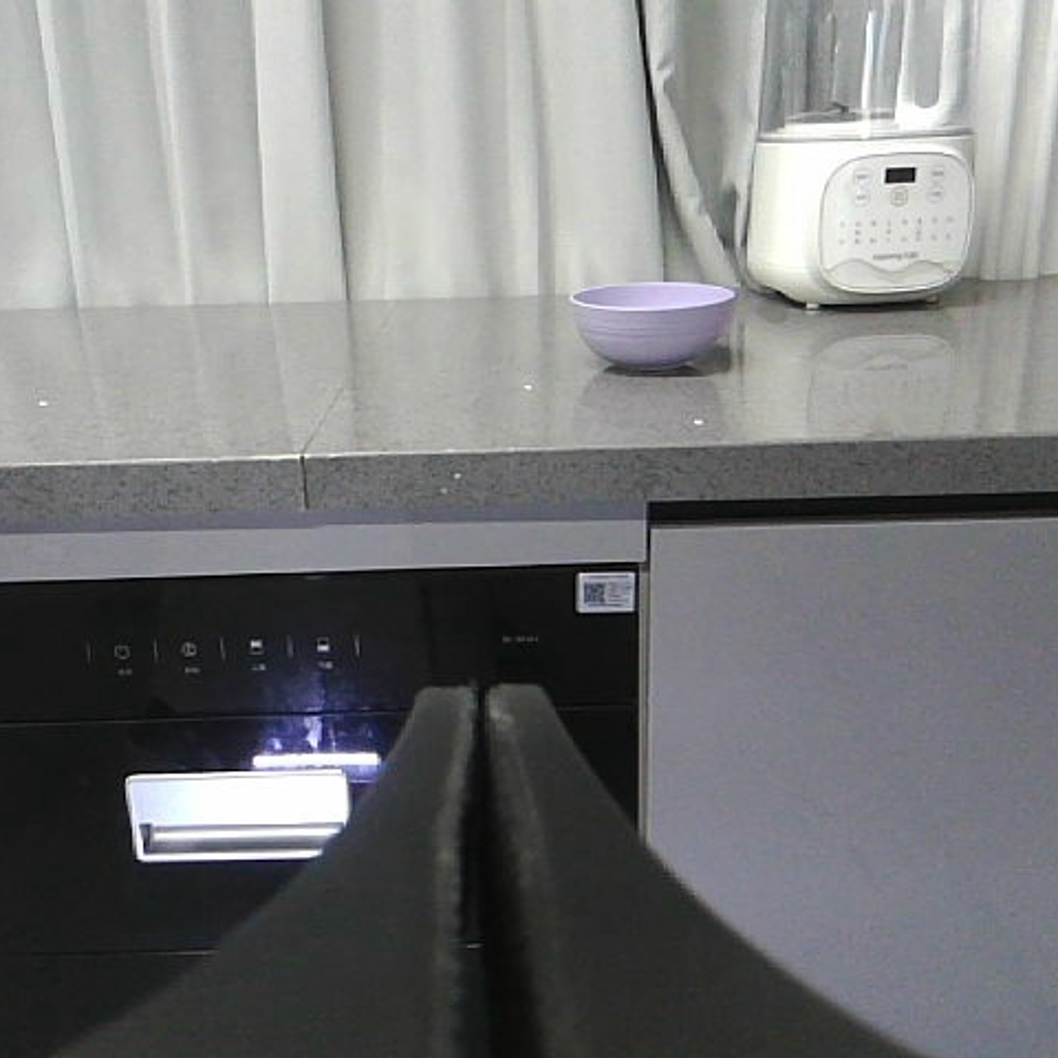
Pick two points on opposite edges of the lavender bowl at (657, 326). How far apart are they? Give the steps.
Physical size ≈ 11.9 cm
Edge pixels: (578, 326), (728, 326)
Size in the image = 728 - 578 = 150 px
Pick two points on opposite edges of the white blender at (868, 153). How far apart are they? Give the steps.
Physical size ≈ 20.6 cm
Edge pixels: (757, 153), (970, 153)
Size in the image = 970 - 757 = 213 px
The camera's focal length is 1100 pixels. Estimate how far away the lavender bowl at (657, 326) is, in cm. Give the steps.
Distance = focal length * physical size / size in the image = 1100 * 11.9 / 150 = 87.3 cm
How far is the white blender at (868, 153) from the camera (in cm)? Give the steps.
Distance = focal length * physical size / size in the image = 1100 * 20.6 / 213 = 106.4 cm
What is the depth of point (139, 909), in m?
0.86
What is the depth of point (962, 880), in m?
0.84
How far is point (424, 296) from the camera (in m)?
1.34
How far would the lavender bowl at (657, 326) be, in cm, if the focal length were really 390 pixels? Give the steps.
Distance = focal length * physical size / size in the image = 390 * 11.9 / 150 = 30.9 cm
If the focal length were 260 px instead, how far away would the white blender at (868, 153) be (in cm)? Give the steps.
Distance = focal length * physical size / size in the image = 260 * 20.6 / 213 = 25.1 cm
